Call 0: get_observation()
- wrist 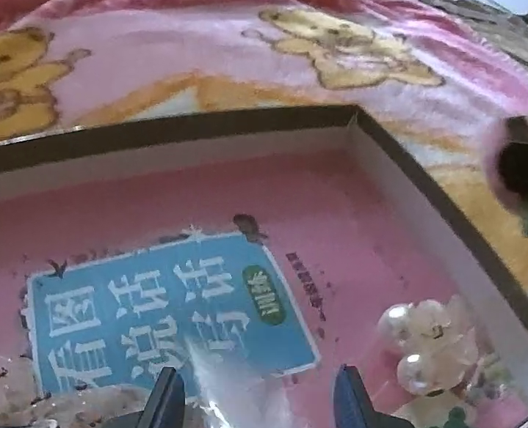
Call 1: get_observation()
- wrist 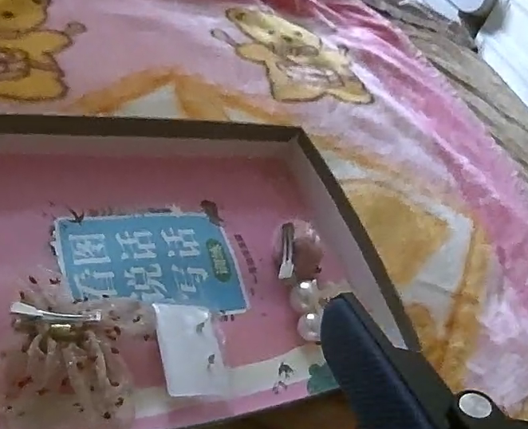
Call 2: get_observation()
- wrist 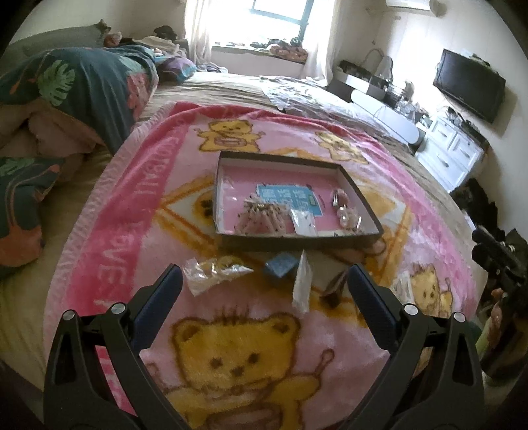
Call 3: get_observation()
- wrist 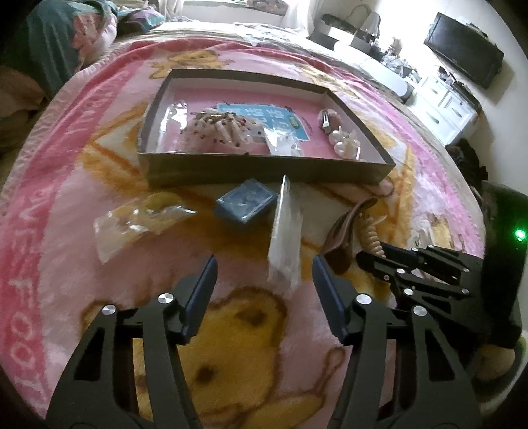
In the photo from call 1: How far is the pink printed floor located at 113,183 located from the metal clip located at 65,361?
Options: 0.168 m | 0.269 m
0.168 m
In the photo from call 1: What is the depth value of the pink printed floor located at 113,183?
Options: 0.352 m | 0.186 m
0.352 m
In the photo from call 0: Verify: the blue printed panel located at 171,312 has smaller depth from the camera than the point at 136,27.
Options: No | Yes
Yes
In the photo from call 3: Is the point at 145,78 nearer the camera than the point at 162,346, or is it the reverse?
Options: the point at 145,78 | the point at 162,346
the point at 162,346
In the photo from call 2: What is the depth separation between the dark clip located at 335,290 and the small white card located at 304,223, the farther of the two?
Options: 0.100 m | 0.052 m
0.100 m
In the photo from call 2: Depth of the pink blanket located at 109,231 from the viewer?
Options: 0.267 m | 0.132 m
0.267 m
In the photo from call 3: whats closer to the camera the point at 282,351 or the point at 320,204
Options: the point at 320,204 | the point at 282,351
the point at 282,351
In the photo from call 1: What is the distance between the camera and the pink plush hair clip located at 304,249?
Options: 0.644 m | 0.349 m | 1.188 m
0.349 m
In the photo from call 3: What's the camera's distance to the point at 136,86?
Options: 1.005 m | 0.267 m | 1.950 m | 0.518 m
0.267 m
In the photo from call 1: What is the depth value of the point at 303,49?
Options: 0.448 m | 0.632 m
0.632 m
